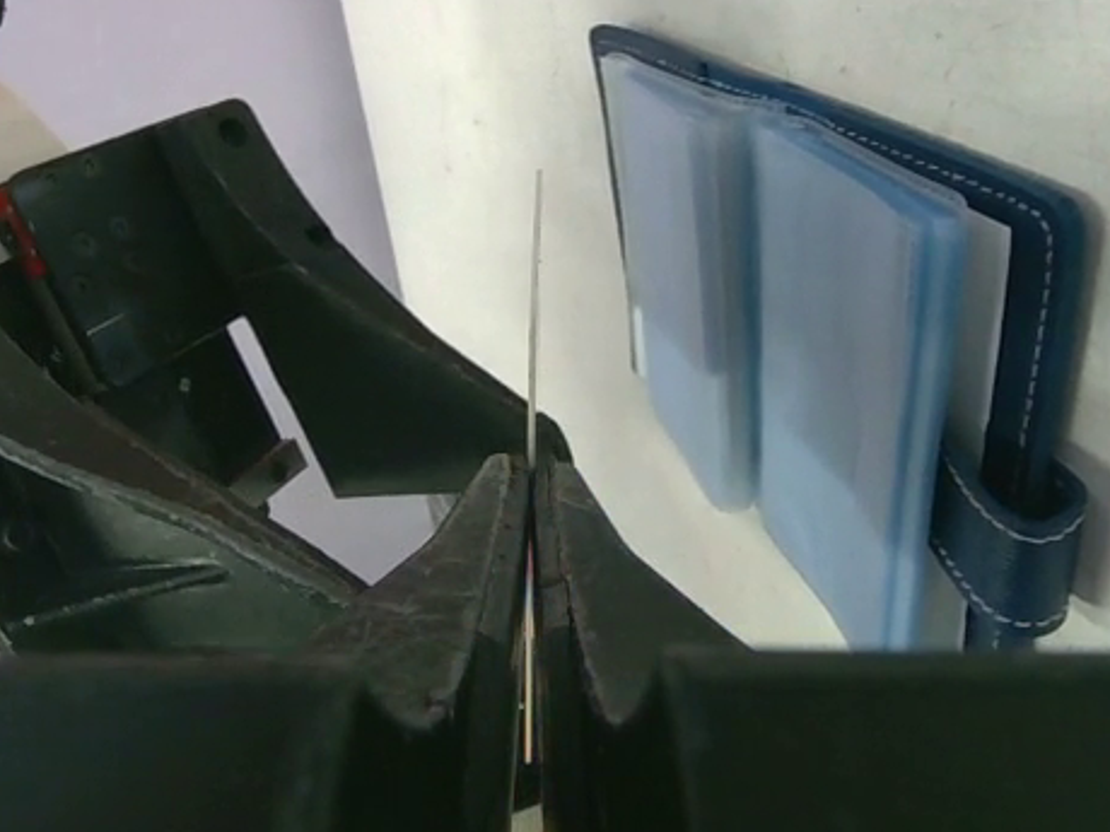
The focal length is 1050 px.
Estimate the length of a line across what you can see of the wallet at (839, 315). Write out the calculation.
True span ≈ 10.0 cm
Opposite edges: (839, 102), (839, 625)
Span in the image = 625 − 102 = 523 px
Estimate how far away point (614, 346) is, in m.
0.338
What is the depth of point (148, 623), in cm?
19.9
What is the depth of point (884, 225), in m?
0.160
